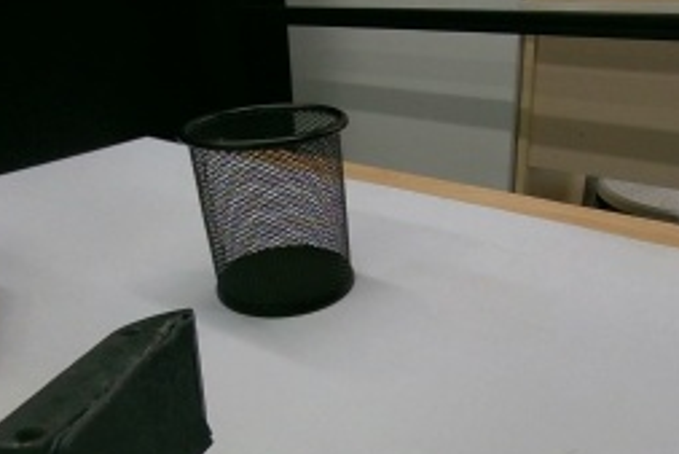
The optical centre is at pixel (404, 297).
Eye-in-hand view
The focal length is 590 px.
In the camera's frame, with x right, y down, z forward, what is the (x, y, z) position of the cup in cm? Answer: [-6.9, -4.4, 29.8]
